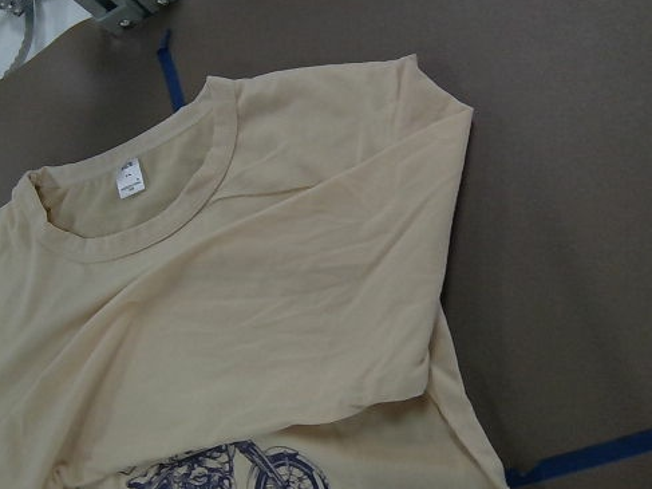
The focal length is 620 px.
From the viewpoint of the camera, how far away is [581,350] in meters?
0.320

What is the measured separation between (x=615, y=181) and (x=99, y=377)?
0.339m

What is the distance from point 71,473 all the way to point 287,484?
0.157 meters

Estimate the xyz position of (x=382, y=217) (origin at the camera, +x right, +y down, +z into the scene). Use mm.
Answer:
(32, -15, 361)

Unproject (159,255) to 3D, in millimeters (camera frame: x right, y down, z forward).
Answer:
(-114, 7, 421)

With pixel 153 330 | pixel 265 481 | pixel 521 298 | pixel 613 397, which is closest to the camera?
pixel 613 397

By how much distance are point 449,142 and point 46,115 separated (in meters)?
0.318

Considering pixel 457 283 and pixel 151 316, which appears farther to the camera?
pixel 151 316

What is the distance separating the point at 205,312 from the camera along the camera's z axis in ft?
1.301

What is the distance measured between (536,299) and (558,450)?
0.078m

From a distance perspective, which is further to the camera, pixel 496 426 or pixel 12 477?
pixel 12 477

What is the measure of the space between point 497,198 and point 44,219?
0.320m

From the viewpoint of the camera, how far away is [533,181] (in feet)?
1.135

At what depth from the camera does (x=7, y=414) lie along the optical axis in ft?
1.434

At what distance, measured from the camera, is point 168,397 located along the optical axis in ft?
1.279

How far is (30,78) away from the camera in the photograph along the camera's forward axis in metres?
0.493

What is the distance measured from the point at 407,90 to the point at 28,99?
309 mm

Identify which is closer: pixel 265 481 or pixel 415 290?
pixel 415 290

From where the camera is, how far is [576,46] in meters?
0.353

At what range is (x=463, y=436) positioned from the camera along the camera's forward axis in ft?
1.049

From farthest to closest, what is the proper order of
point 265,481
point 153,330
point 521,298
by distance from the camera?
1. point 153,330
2. point 265,481
3. point 521,298

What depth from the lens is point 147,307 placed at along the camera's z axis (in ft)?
1.353

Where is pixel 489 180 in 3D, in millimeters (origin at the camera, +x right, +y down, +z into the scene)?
(92, -36, 354)
